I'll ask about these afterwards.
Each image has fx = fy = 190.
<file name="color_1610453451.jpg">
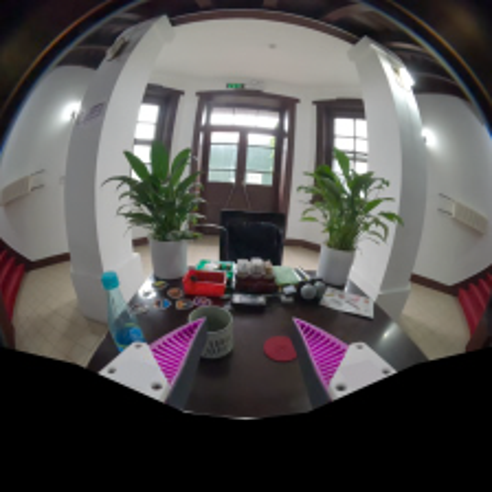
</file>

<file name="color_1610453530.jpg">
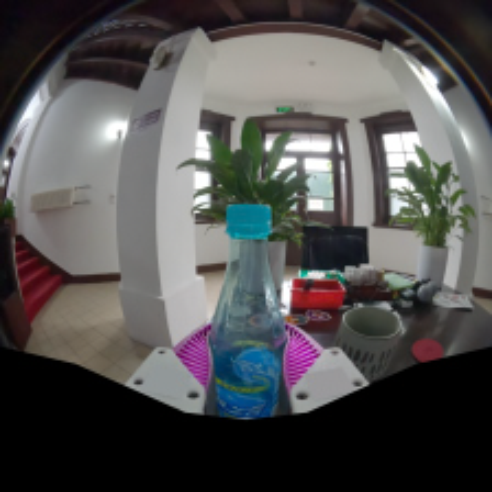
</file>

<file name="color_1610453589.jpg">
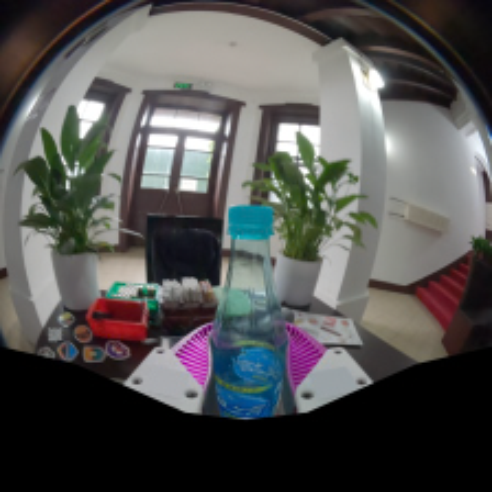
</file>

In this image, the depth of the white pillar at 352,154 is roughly 42.4 in.
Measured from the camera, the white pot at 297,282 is 22.6 in away.
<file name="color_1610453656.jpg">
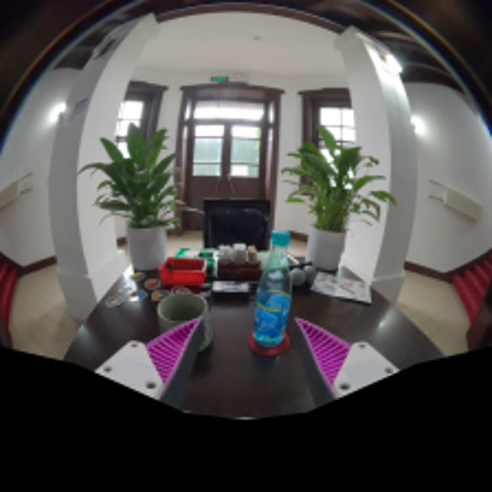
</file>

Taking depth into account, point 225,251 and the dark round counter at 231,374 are 17.2 in apart.
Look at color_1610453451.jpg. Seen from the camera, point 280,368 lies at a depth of 14.0 in.
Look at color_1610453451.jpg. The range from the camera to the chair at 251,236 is 46.8 in.
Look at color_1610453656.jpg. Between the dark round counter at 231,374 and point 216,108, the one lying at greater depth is point 216,108.
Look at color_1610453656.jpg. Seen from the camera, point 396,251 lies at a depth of 44.6 in.
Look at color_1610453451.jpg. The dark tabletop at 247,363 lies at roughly 14.5 in from the camera.
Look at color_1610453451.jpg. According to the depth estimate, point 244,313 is 21.9 in from the camera.
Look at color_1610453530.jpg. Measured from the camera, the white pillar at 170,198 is 46.2 in away.
